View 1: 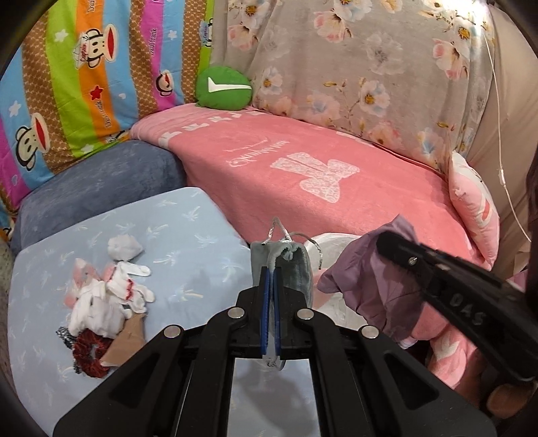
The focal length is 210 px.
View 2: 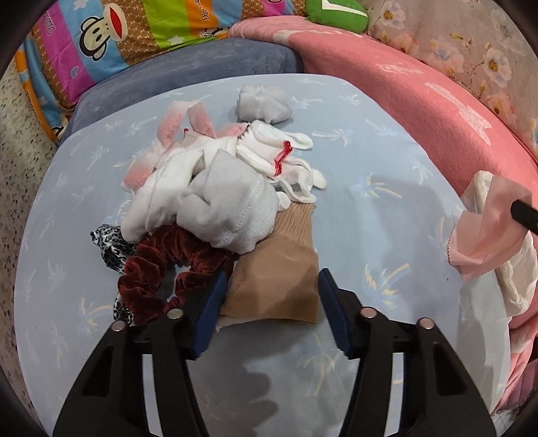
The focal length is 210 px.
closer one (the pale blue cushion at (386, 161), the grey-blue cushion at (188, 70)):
the pale blue cushion
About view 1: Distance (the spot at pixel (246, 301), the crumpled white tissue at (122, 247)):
0.321m
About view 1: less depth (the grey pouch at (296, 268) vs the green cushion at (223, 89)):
the grey pouch
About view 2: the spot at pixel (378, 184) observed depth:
0.189m
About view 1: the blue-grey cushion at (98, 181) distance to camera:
0.510m
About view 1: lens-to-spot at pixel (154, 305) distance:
0.266m
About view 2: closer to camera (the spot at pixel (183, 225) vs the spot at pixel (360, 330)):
the spot at pixel (360, 330)
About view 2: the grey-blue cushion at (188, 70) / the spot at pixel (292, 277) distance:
0.536m
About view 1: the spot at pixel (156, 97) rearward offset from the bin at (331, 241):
0.366m
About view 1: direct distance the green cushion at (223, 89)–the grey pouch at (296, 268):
1.195m
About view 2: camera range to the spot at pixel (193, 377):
0.101m
